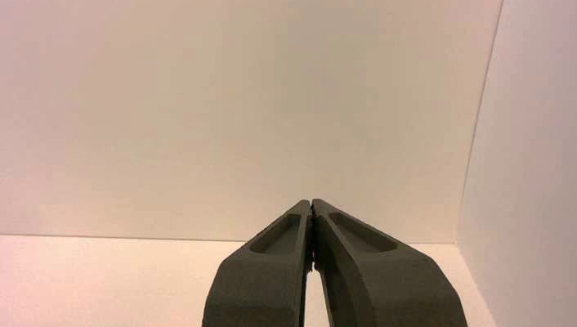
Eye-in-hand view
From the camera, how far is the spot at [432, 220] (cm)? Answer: 64.9cm.
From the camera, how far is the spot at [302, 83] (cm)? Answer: 55.7cm.
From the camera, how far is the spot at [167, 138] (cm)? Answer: 61.3cm.
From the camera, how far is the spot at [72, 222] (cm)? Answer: 70.7cm.
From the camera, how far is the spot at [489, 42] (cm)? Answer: 51.6cm.
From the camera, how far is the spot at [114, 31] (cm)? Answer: 54.1cm.
